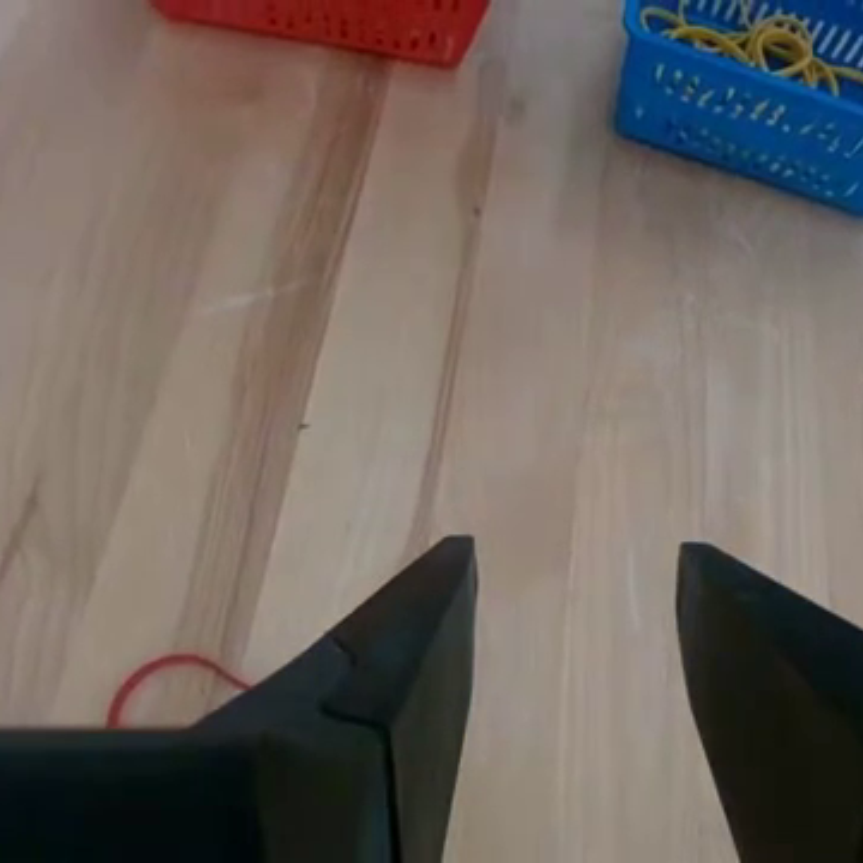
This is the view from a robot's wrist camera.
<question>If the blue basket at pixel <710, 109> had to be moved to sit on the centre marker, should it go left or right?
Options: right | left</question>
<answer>left</answer>
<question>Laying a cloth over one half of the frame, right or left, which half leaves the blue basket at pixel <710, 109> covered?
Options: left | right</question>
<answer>right</answer>
